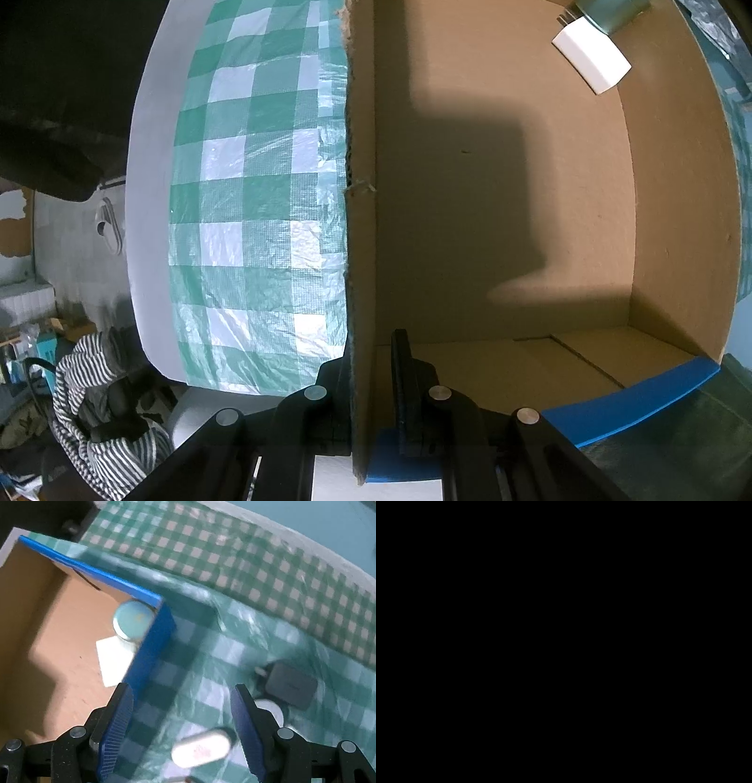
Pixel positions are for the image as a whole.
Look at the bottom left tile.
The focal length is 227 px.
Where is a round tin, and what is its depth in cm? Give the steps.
Location: (133, 619)
Edges: (114, 611), (149, 628)
Apparent span = √((149 − 114)² + (628 − 611)²) = 39 px
True span ≈ 3.6 cm
Distance = focal length × true span / apparent span = 227 × 3.6 / 39 = 21.0 cm
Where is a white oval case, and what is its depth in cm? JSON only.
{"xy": [202, 748], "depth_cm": 23.7}
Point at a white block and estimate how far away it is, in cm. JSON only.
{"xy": [115, 661], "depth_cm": 25.9}
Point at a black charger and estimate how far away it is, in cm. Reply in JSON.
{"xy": [290, 685], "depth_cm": 23.1}
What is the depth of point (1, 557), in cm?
34.8
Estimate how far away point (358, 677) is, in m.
0.255
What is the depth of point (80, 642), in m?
0.298
